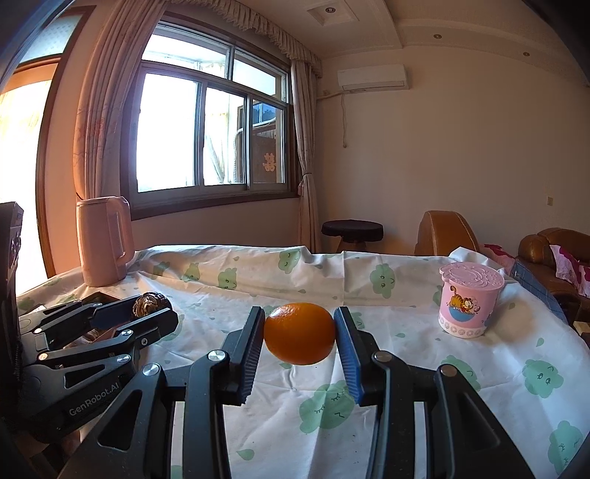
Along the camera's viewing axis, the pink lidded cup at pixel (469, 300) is 22.2 centimetres out.
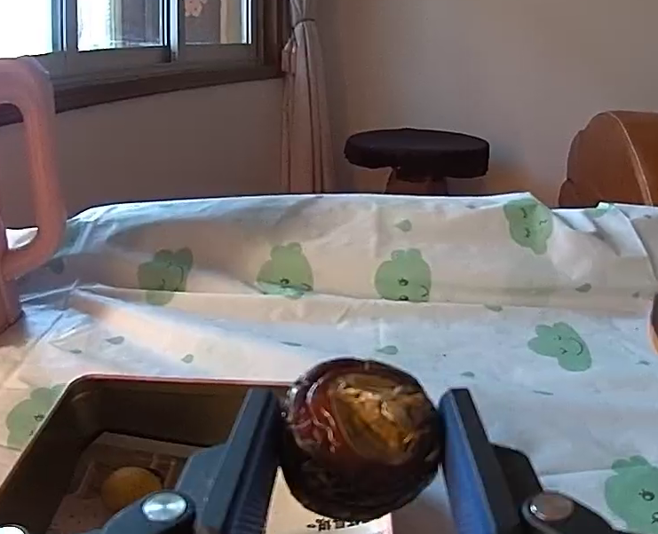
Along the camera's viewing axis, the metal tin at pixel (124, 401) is 25.0 centimetres out.
